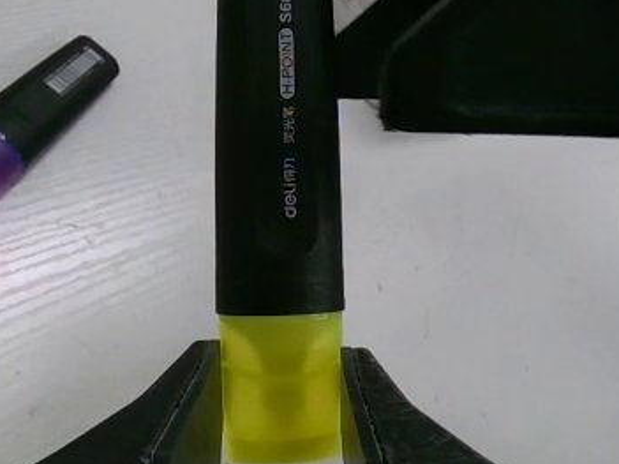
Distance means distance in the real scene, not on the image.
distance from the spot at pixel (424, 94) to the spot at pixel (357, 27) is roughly 7.6 centimeters
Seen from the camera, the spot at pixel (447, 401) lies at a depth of 35.0 centimeters.
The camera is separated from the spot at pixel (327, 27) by 14.7 centimeters.
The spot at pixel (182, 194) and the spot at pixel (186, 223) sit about 1.4 centimeters from each other.
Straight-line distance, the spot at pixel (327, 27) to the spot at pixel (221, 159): 3.5 centimeters.
